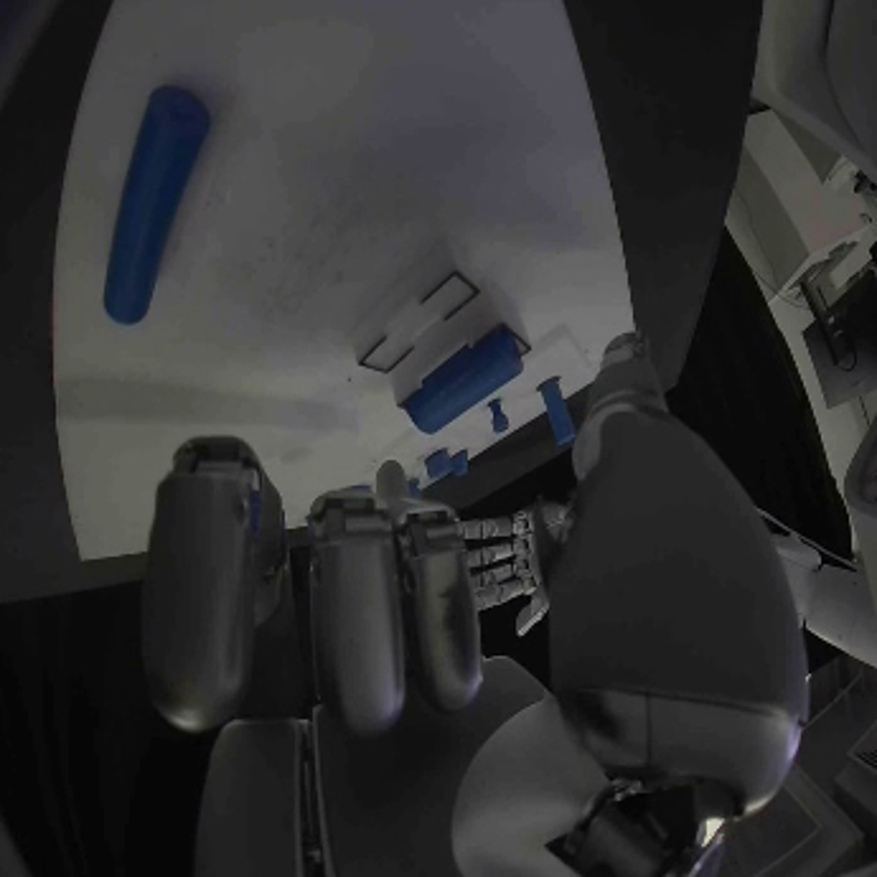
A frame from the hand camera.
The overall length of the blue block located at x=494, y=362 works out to 6.0 centimetres.
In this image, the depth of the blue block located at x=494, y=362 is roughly 14.9 centimetres.
